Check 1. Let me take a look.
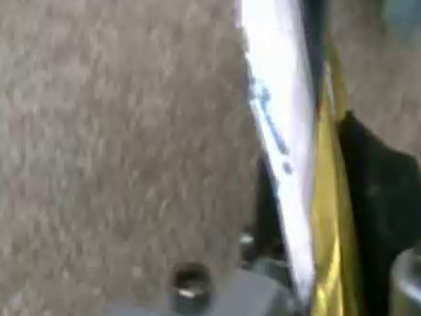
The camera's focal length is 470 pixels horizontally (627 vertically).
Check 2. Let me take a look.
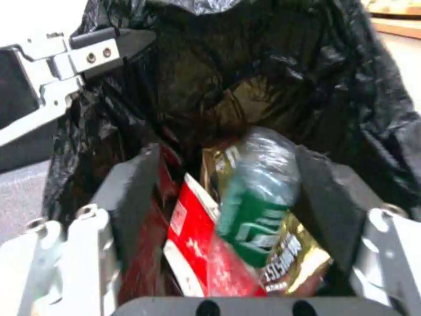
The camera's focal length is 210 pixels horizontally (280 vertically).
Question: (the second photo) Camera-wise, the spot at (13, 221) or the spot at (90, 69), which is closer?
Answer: spot at (90, 69)

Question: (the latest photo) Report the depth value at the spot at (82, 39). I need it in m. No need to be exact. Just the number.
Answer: 0.14

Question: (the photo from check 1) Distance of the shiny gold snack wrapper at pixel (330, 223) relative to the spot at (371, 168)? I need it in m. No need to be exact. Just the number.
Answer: 0.02

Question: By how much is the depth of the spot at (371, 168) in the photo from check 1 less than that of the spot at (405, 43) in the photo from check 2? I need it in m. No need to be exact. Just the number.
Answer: 0.33

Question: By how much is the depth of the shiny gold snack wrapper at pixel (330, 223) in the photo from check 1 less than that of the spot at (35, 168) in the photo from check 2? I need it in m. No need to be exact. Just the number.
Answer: 0.44

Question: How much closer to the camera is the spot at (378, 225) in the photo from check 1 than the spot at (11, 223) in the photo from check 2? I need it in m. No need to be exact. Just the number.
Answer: 0.45

